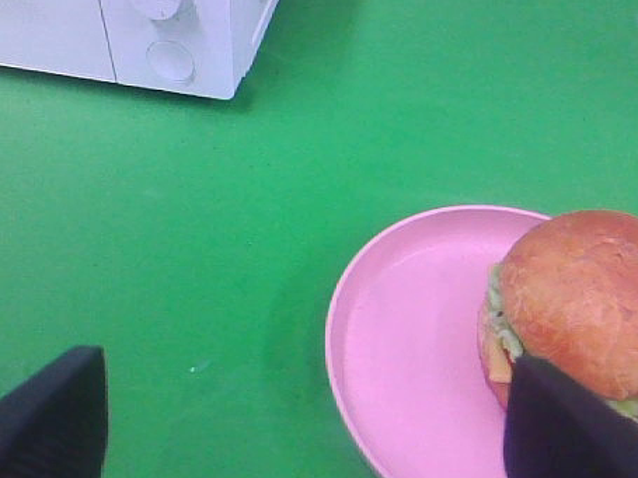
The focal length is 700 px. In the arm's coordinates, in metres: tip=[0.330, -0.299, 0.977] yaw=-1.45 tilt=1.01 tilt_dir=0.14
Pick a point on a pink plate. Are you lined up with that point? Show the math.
Pink plate: pixel (419, 372)
Spot straight below the gripper: below the image
Gap right in the image: about 0.059 m
Gap up in the image: about 0.117 m
Image right, in the arm's axes = (cos(yaw), sin(yaw)) = (cos(-1.45), sin(-1.45)) = (0.121, -0.993)
Image up, in the arm's axes = (-sin(yaw), cos(yaw)) = (0.993, 0.121)
Move = gap right * image right + gap up * image up = 0.059 * (0.121, -0.993) + 0.117 * (0.993, 0.121) = (0.123, -0.044) m
New position = tip + move = (0.330, -0.299) + (0.123, -0.044) = (0.453, -0.343) m
Distance to move = sqrt(0.123^2 + (-0.044)^2) = 0.131 m
Lined up (within 0.02 m)? 0.131 >= 0.02, so no
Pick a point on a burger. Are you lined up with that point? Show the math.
Burger: pixel (605, 314)
Spot straight below the gripper: below the image
Gap right in the image: about 0.121 m
Gap up in the image: about 0.096 m
Image right, in the arm's axes = (cos(yaw), sin(yaw)) = (cos(-1.45), sin(-1.45)) = (0.121, -0.993)
Image up, in the arm's axes = (-sin(yaw), cos(yaw)) = (0.993, 0.121)
Move = gap right * image right + gap up * image up = 0.121 * (0.121, -0.993) + 0.096 * (0.993, 0.121) = (0.110, -0.109) m
New position = tip + move = (0.330, -0.299) + (0.110, -0.109) = (0.440, -0.408) m
Distance to move = sqrt(0.110^2 + (-0.109)^2) = 0.155 m
Lined up (within 0.02 m)? 0.155 >= 0.02, so no
